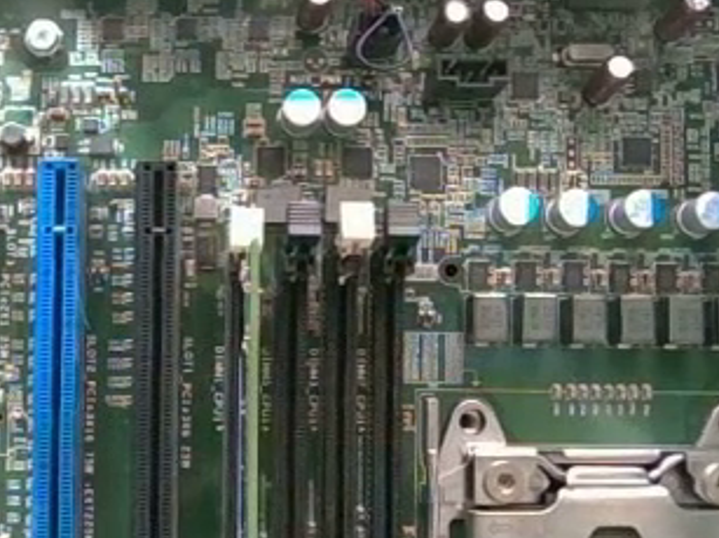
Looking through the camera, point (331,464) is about 19.5 centimetres away.
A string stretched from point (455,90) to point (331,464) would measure 8.5 centimetres.
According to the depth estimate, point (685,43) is 22.4 centimetres from the camera.
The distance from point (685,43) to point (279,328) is 11.0 centimetres.
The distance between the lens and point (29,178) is 19.6 centimetres.
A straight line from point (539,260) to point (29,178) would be 11.2 centimetres long.
